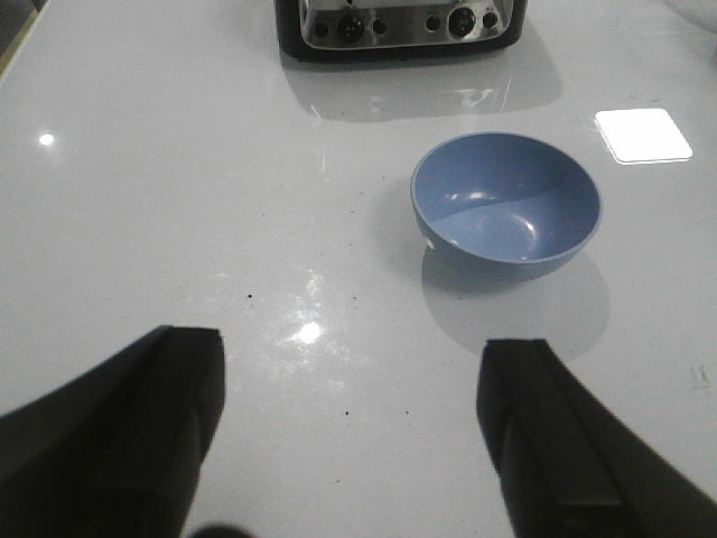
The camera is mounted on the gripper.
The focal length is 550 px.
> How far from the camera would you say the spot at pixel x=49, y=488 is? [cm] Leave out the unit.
6.8
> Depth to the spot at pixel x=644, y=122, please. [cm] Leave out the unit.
53.1
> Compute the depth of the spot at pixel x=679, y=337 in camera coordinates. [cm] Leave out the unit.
37.9
